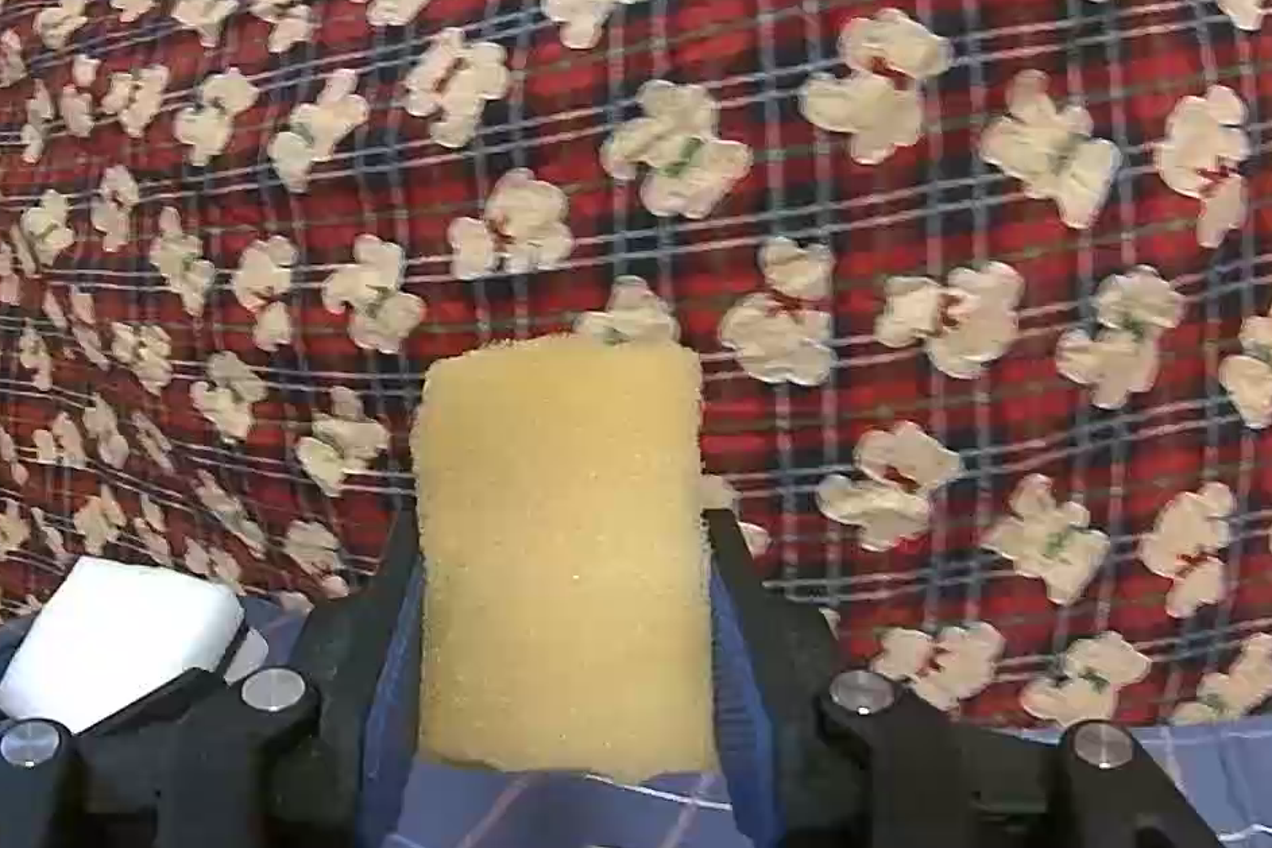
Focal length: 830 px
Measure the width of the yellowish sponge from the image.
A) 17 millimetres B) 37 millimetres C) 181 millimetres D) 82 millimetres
B
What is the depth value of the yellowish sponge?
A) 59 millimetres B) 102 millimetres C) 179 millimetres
B
